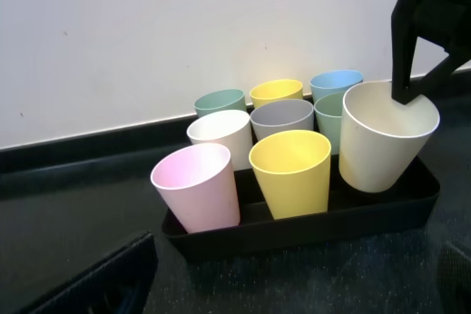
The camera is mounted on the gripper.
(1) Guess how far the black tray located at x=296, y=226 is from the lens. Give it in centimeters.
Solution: around 27.3cm
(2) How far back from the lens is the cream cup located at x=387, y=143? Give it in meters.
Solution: around 0.232m
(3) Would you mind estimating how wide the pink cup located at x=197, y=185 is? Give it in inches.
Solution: around 2.8in
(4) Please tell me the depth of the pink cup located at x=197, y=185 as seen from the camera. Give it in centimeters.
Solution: around 25.5cm
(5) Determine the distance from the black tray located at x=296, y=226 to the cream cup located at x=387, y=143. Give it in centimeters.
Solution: around 11.0cm
